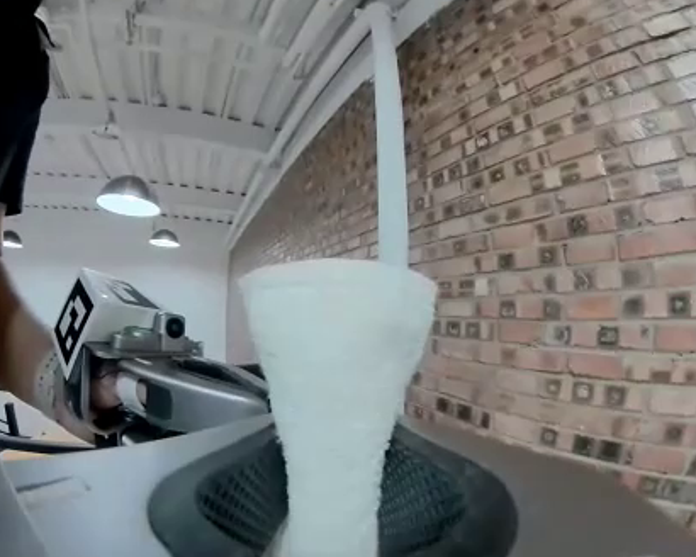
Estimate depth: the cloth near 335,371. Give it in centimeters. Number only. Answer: 7.2
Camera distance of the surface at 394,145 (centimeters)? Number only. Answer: 78.9
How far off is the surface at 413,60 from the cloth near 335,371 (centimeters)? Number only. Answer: 134.3
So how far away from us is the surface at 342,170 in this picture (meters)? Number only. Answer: 1.353
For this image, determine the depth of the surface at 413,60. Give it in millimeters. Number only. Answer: 929
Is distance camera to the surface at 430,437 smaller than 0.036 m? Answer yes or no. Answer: no
